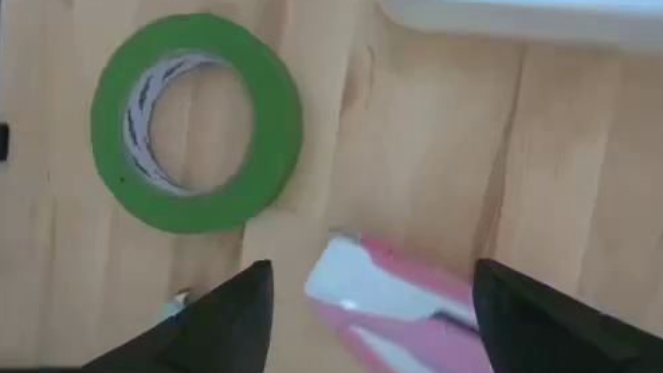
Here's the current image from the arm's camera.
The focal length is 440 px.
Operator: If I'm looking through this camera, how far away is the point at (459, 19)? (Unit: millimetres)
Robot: approximately 205 millimetres
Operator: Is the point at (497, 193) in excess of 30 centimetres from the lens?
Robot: no
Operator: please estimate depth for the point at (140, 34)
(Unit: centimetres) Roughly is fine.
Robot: approximately 24 centimetres
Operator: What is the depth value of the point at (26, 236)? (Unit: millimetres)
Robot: approximately 289 millimetres
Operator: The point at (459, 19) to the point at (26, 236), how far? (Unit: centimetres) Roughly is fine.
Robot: approximately 30 centimetres
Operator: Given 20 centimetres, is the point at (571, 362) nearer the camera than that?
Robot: yes
